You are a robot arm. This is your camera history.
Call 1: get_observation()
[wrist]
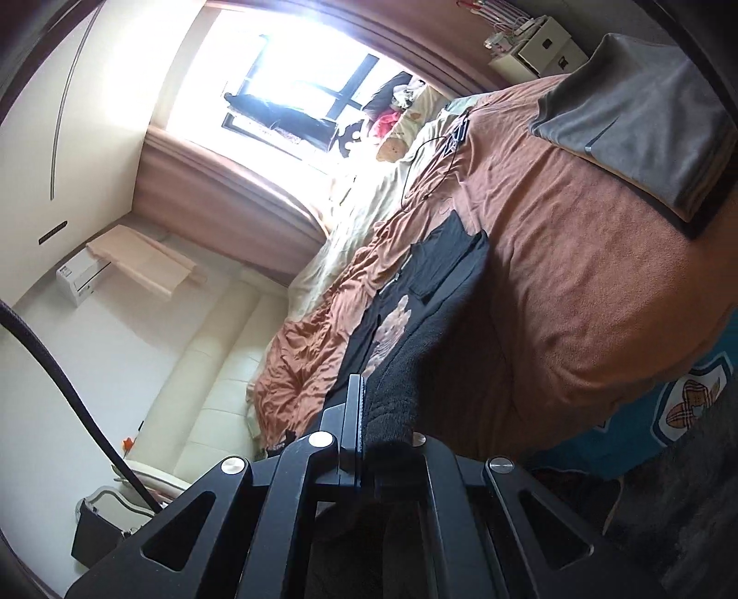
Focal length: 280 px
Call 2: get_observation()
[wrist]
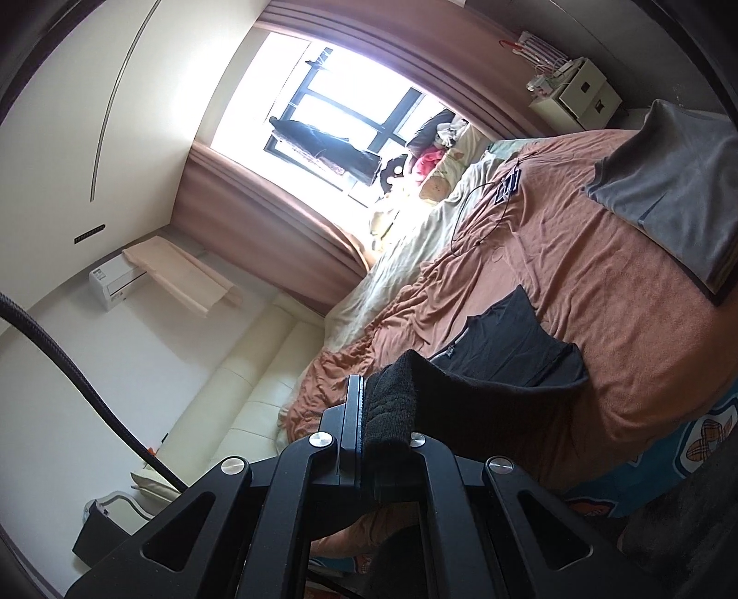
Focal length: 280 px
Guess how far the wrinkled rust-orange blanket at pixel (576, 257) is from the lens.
268 millimetres
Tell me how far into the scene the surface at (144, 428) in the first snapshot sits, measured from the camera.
942 millimetres
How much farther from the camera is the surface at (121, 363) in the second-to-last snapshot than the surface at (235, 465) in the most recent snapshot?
994 millimetres
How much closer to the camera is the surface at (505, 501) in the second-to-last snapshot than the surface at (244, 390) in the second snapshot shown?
1357 millimetres
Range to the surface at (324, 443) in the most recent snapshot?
83 millimetres
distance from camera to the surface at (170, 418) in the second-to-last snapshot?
1059 millimetres
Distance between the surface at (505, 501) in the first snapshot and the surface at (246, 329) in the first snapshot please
1772 millimetres
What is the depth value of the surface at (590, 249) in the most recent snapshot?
250 millimetres
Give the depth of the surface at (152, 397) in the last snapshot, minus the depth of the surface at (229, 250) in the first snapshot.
-779 millimetres
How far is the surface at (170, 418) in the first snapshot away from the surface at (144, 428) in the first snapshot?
145 millimetres
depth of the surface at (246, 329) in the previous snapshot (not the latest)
1664 millimetres
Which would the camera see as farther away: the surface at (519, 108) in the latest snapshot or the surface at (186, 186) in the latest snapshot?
the surface at (186, 186) in the latest snapshot
